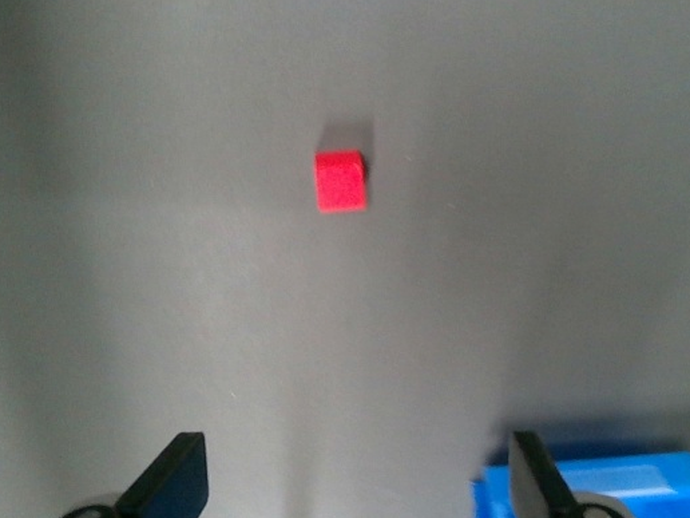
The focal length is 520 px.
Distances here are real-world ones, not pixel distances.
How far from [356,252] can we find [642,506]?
0.45 m

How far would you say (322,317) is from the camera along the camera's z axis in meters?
0.49

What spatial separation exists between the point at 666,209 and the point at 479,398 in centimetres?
26.4

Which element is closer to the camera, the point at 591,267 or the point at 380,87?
the point at 380,87

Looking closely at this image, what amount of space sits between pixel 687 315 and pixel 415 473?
348 mm

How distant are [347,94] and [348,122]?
0.070 feet

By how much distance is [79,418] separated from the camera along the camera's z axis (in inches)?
21.09

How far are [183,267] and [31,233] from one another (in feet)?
0.40

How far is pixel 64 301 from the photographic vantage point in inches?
18.45

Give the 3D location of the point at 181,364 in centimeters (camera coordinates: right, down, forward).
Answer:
(-15.7, 10.2, 50.9)

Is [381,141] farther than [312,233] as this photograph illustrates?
No

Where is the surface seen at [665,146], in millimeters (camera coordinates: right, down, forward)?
(271, -95, 419)

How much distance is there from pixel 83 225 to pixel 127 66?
137mm

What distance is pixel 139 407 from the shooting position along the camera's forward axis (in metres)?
0.53

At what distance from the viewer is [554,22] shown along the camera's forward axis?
371 millimetres

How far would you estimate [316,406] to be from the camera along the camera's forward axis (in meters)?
0.54

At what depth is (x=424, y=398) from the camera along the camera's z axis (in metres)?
0.55

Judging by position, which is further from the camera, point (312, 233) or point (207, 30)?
point (312, 233)

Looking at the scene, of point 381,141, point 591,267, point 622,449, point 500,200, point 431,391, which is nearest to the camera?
point 381,141

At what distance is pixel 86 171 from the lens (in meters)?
0.41

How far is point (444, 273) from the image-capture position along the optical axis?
0.47m

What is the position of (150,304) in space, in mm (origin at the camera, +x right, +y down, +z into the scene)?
(-173, 41, 474)

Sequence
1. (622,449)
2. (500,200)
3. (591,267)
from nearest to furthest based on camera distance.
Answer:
(500,200) < (591,267) < (622,449)
